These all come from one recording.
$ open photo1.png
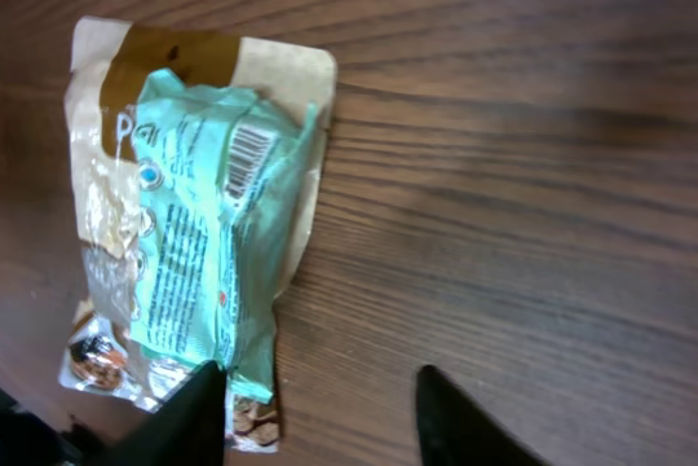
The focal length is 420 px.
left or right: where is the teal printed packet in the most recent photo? left
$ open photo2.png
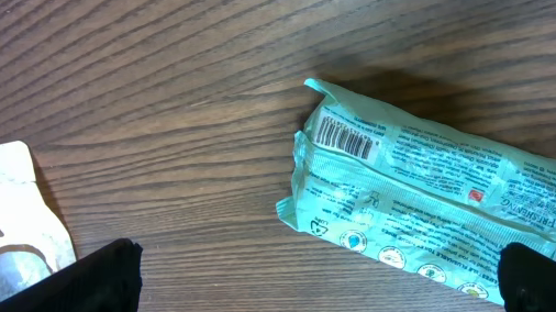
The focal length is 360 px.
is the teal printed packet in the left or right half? right
